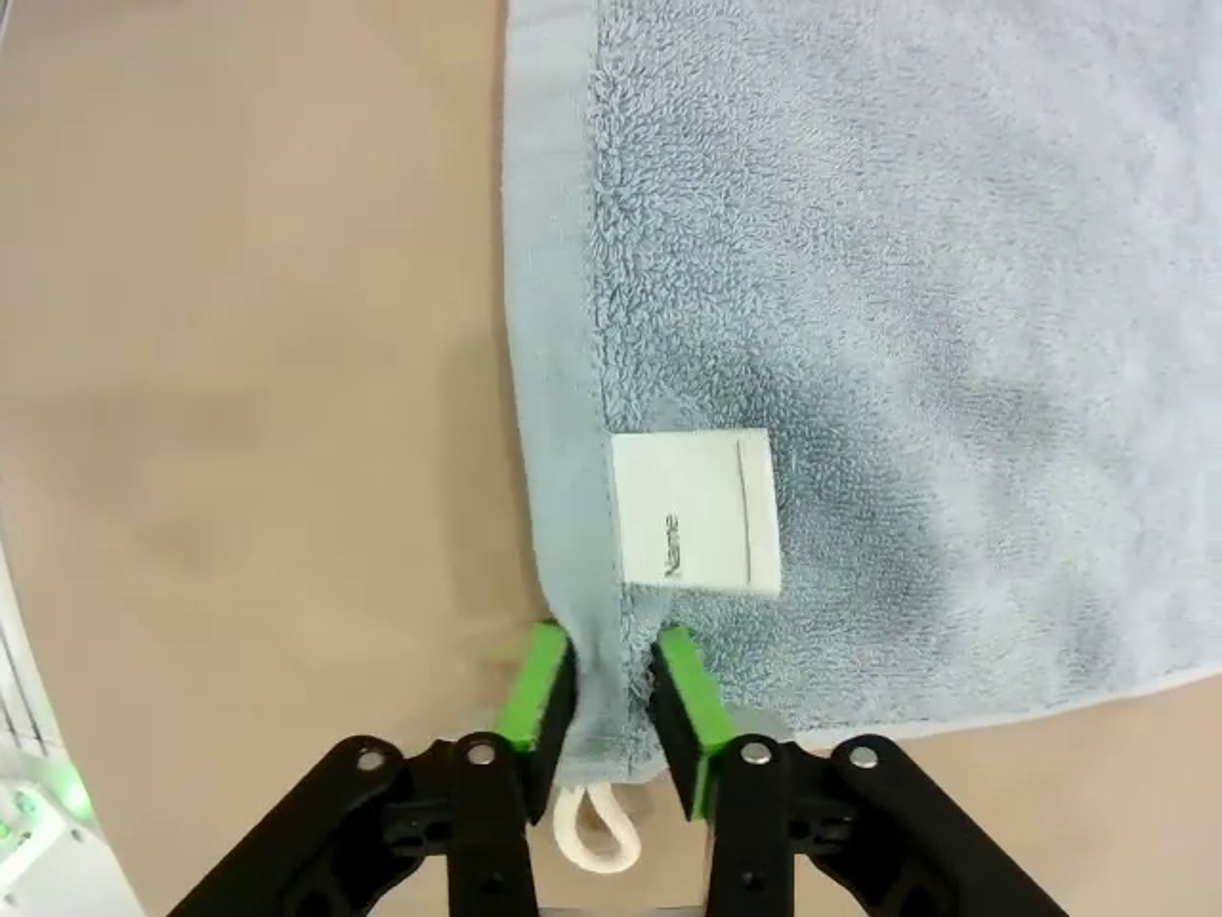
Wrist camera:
<question>Before I pick it up, is the white label seen at 697,509 wider than 0.56 in?</question>
<answer>yes</answer>
